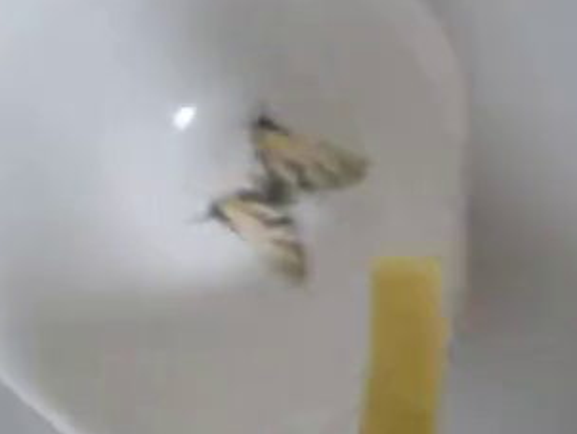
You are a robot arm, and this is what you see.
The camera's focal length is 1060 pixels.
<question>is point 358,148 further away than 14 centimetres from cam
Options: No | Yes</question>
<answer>Yes</answer>
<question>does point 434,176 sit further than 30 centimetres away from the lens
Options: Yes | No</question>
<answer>No</answer>
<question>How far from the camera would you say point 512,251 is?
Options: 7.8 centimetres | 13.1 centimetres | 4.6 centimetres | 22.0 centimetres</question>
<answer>22.0 centimetres</answer>
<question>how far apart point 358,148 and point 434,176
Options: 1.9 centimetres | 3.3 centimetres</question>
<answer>1.9 centimetres</answer>
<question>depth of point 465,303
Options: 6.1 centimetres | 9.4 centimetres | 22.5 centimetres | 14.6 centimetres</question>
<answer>22.5 centimetres</answer>
